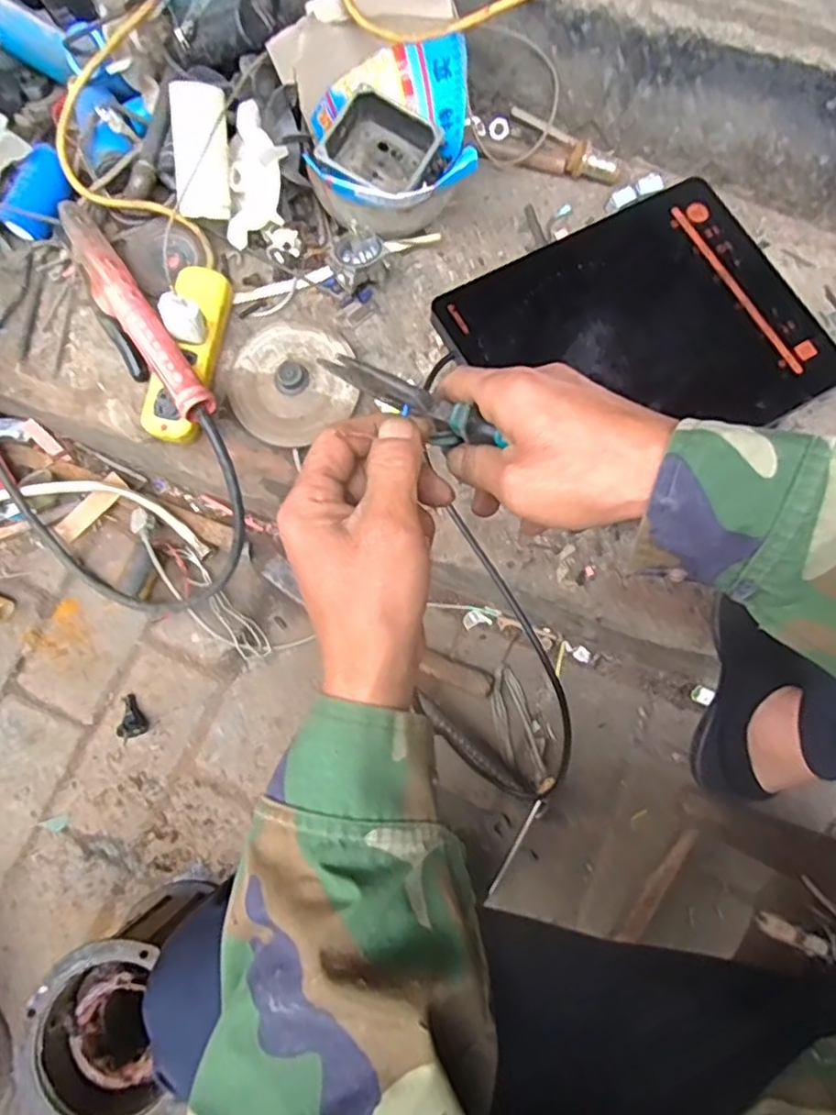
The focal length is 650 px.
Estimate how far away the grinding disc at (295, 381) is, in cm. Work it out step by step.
Endpoints: (224, 390), (359, 391)
True size ≈ 15.0 cm
Apparent size = √((359 − 224)² + (391 − 390)²) = 135 px
Distance = focal length × true size / apparent size = 650 × 15.0 / 135 = 72.2 cm
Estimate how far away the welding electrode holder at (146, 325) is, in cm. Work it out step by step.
Endpoints: (61, 207), (197, 412)
True size ≈ 26.9 cm
Apparent size = √((197 − 61)² + (412 − 207)²) = 246 px
Distance = focal length × true size / apparent size = 650 × 26.9 / 246 = 71.1 cm
